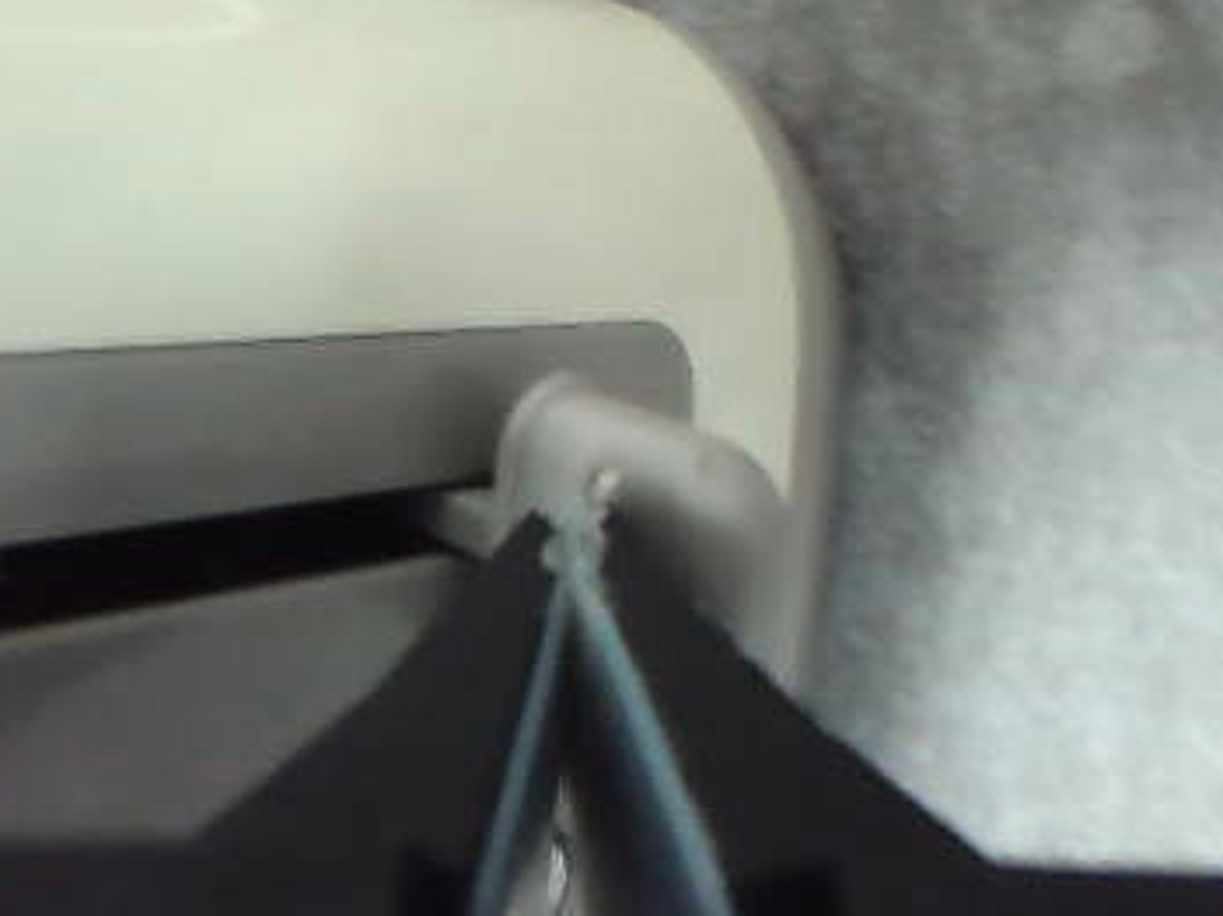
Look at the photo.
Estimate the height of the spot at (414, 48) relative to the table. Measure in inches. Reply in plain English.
Measured up from the table, the spot at (414, 48) is at 2.8 inches.

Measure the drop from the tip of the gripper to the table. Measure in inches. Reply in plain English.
The tool tip's height over the table is 3.1 inches.

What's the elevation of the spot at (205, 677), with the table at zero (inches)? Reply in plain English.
Relative to the table, the height of the spot at (205, 677) is 4.2 inches.

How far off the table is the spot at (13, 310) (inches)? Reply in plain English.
Relative to the table, the height of the spot at (13, 310) is 4.8 inches.

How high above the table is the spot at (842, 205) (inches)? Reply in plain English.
Measured up from the table, the spot at (842, 205) is at 0.0 inches.

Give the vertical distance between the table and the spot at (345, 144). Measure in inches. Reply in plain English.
Relative to the table, the height of the spot at (345, 144) is 3.4 inches.

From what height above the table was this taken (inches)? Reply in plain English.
The camera is 6.8 inches above the table.

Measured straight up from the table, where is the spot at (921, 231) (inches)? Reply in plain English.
Relative to the table, the height of the spot at (921, 231) is 0.0 inches.

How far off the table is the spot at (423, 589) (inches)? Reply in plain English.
Relative to the table, the height of the spot at (423, 589) is 3.3 inches.

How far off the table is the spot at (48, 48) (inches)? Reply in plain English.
Measured up from the table, the spot at (48, 48) is at 4.5 inches.

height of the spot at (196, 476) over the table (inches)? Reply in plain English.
The spot at (196, 476) is 4.2 inches above the table.

